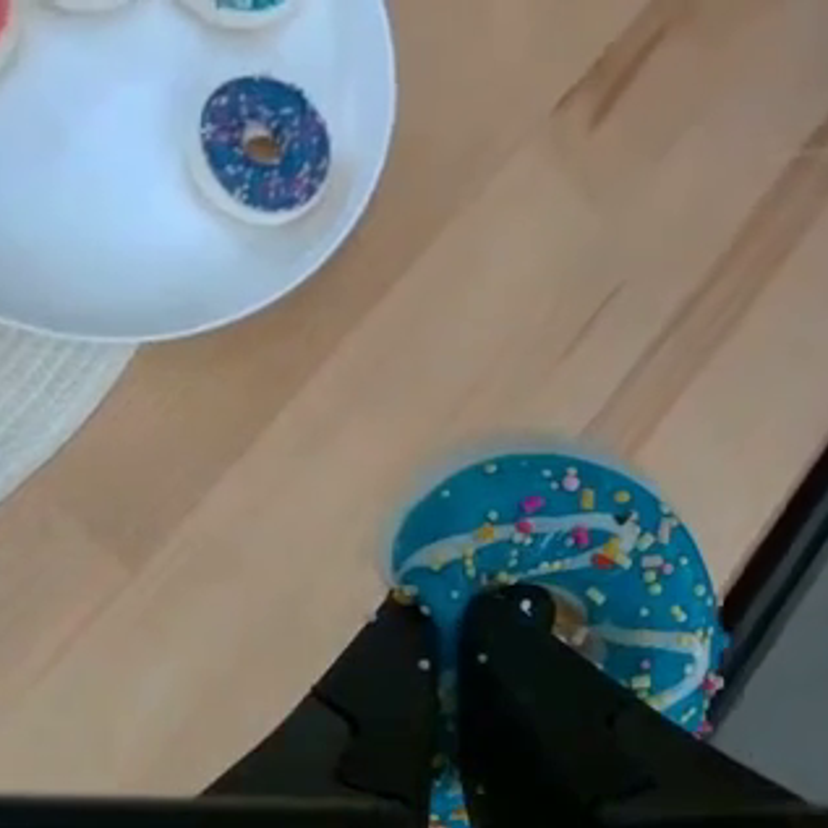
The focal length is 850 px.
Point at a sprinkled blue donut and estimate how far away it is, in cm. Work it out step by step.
Position in the image: (259, 105)
Edges: (265, 77), (265, 212)
Size in pixels = 212 − 77 = 135 px
True size ≈ 4.7 cm
Depth = focal length × true size ÷ size in pixels = 850 × 4.7 ÷ 135 = 29.6 cm
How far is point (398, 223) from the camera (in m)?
0.318
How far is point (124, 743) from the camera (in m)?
0.281
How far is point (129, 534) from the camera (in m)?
0.285
